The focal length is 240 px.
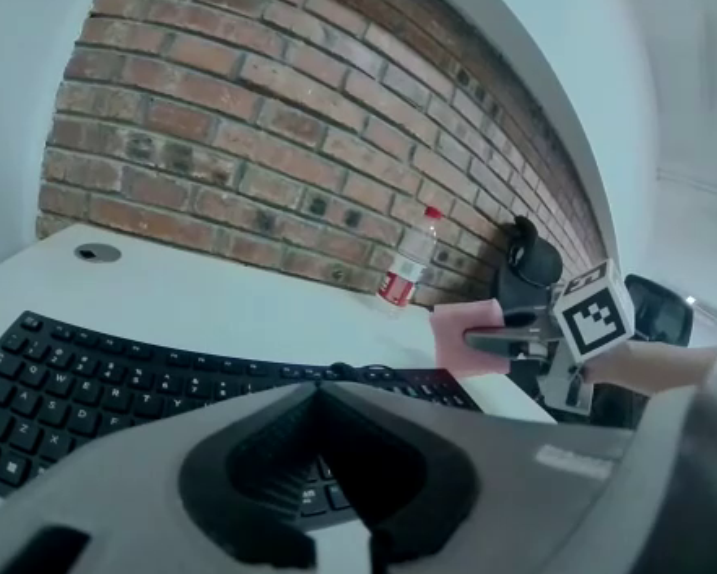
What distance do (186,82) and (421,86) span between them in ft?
1.469

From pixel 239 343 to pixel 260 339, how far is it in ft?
0.092

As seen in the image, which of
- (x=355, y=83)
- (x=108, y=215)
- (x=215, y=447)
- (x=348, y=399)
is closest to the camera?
(x=215, y=447)

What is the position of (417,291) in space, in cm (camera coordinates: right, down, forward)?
(15.5, 1.3, 65.5)

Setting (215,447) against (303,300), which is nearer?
(215,447)

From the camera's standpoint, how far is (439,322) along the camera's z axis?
0.342 meters

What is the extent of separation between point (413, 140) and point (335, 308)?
0.379 metres

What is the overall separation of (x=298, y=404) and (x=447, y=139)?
0.607m

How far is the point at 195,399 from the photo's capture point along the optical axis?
126 mm

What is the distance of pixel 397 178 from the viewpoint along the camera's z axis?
1.597ft

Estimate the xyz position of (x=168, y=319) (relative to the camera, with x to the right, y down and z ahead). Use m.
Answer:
(-0.193, 0.037, 0.204)

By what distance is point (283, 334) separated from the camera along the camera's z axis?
0.944 ft

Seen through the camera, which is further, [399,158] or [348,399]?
[399,158]

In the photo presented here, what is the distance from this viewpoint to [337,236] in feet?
1.581

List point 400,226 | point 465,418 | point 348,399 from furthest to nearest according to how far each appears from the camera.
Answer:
point 400,226 → point 348,399 → point 465,418

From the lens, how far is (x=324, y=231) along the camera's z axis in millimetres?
464

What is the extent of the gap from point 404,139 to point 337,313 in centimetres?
37.1

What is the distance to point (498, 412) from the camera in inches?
13.04

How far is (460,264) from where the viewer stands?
0.693 meters

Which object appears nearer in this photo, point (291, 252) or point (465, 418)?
point (465, 418)

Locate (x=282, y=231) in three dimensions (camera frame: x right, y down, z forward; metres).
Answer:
(-0.139, -0.102, 0.425)

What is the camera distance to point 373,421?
76 millimetres

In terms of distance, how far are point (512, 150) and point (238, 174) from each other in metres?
0.737
